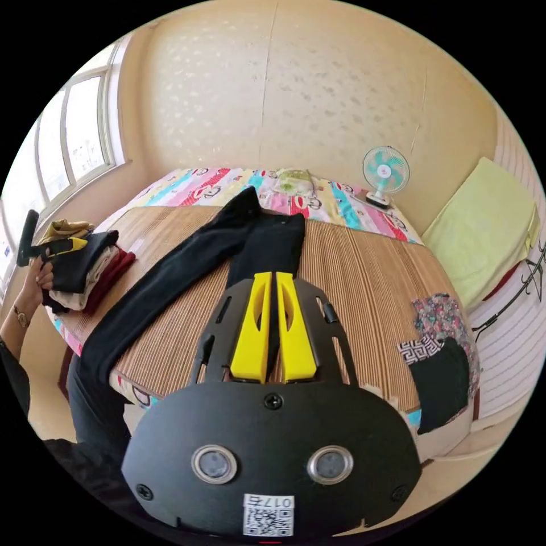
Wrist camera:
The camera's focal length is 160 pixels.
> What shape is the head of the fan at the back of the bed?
The fan's head is round.
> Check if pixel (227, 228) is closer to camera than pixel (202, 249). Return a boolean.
false
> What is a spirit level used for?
A spirit level is used to check whether a surface is perfectly horizontal or vertical.
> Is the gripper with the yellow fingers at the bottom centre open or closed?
Closed, or nearly so
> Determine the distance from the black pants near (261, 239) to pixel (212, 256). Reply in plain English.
The estimated distance from pixel (212, 256) to the black pants near (261, 239) is 0.175 meters.
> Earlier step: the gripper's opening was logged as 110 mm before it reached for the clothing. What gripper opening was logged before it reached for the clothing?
The logged gripper opening was 110 mm.
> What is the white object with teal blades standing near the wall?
Fan
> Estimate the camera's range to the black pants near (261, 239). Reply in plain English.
The distance from the camera to the black pants near (261, 239) is 0.539 meters.
